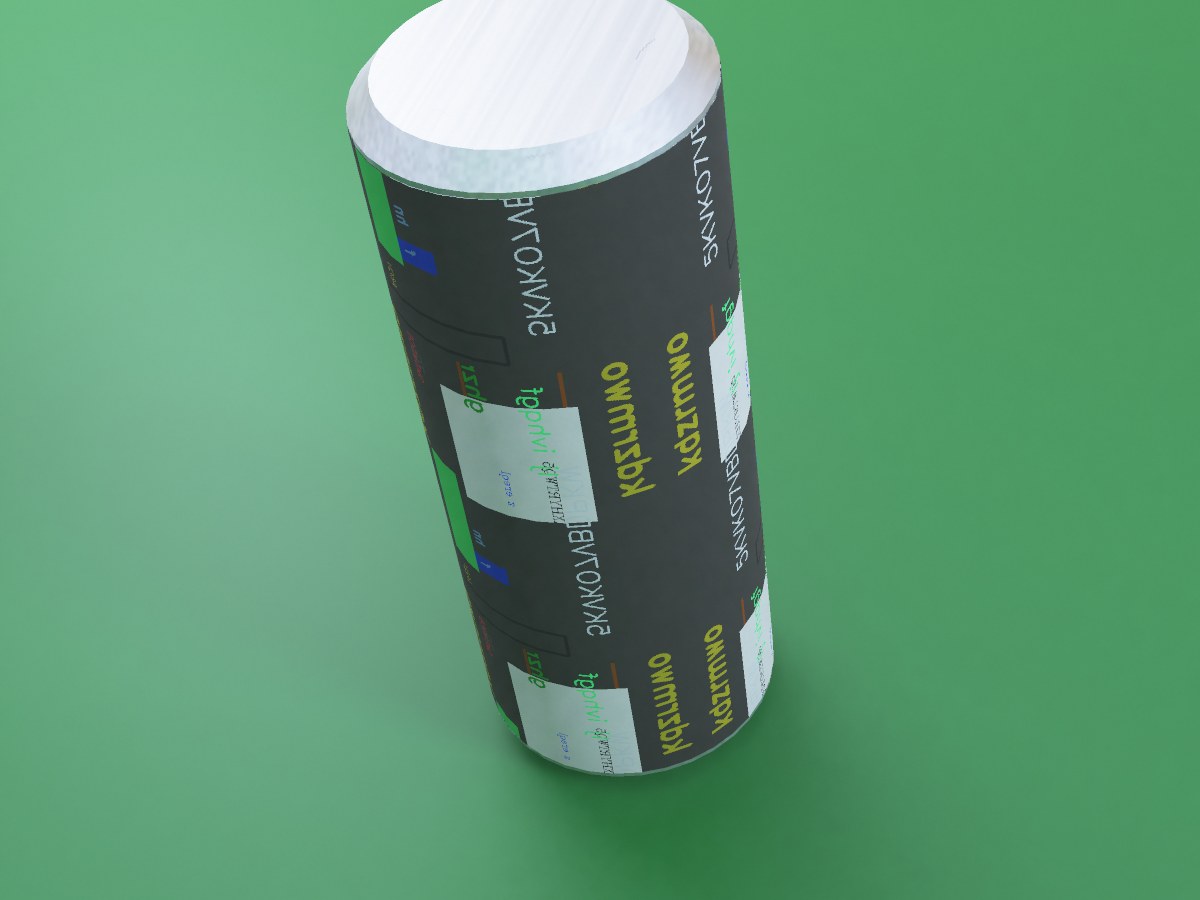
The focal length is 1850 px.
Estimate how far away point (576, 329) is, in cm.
25.6
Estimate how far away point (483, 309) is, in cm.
25.5
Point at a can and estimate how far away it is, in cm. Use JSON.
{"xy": [579, 361], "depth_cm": 26.0}
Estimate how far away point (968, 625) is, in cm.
34.6
